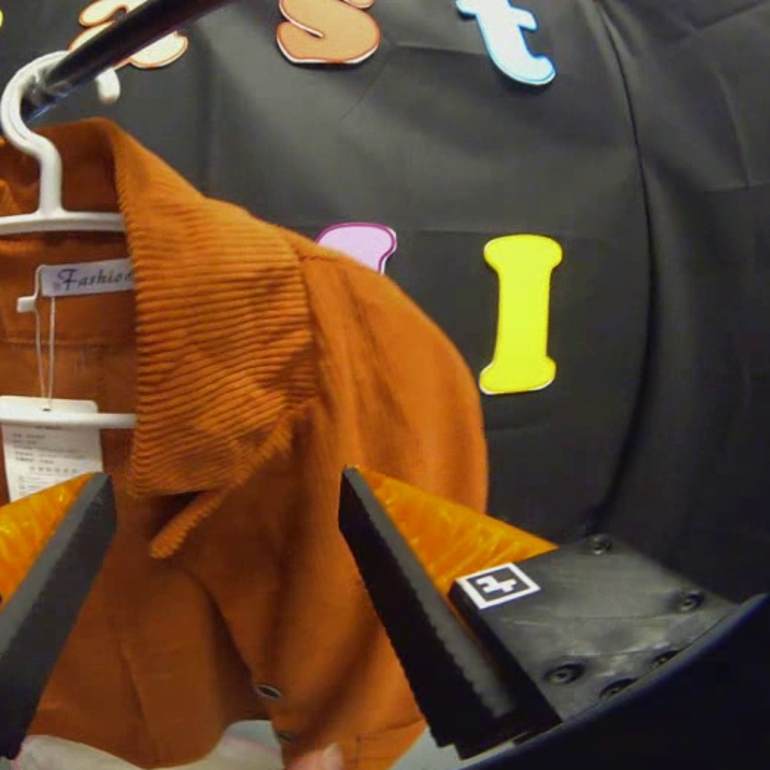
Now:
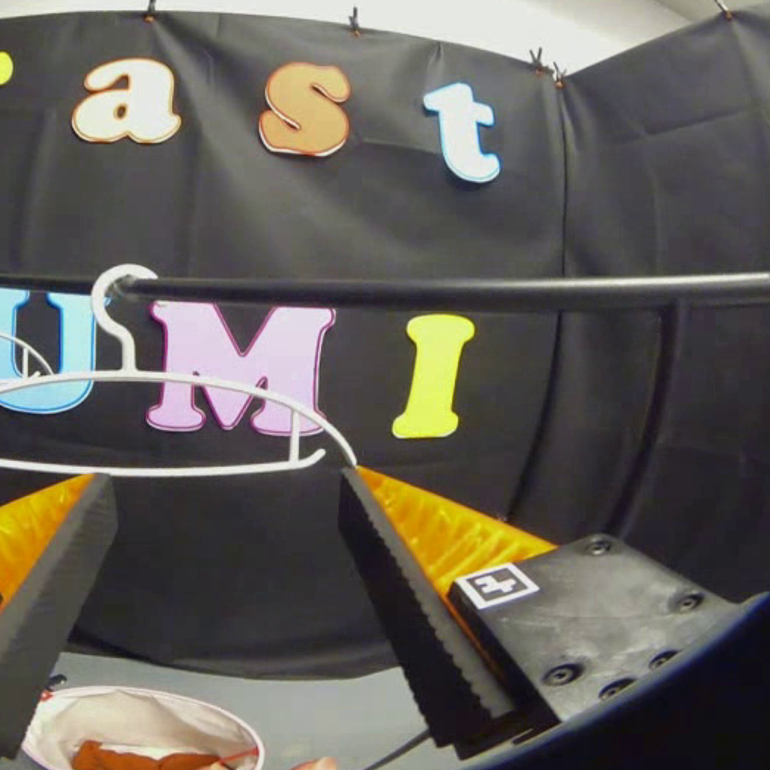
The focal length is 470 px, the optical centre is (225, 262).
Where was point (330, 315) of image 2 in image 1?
[390, 239]
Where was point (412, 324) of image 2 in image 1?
[491, 249]
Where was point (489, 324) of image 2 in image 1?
[577, 246]
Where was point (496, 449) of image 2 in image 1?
[600, 400]
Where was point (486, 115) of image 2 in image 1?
[527, 20]
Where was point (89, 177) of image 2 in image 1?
[89, 109]
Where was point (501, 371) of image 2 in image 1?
[596, 304]
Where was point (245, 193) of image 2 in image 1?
[269, 108]
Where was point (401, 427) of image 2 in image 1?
[490, 381]
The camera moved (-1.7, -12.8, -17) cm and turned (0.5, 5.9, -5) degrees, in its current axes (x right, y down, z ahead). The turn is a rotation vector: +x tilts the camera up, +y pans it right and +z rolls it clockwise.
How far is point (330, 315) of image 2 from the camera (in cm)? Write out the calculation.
In image 1: (390, 239)
Lens distortion: too large to triangulate
Depth ≈ 88.7 cm
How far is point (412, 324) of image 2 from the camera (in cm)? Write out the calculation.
In image 1: (491, 249)
Lens distortion: too large to triangulate
Depth ≈ 89.7 cm
